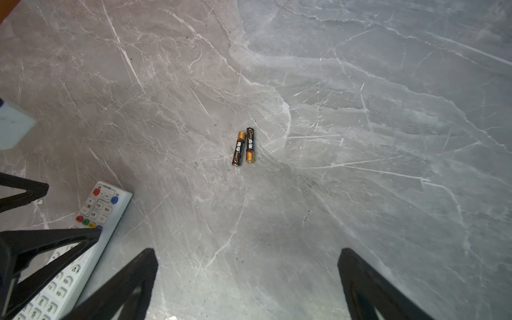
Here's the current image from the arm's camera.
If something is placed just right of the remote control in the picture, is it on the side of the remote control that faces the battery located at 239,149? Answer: Yes
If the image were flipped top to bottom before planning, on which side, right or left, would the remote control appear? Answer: Left
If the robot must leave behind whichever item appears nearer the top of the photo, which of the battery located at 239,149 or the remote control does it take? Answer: The remote control
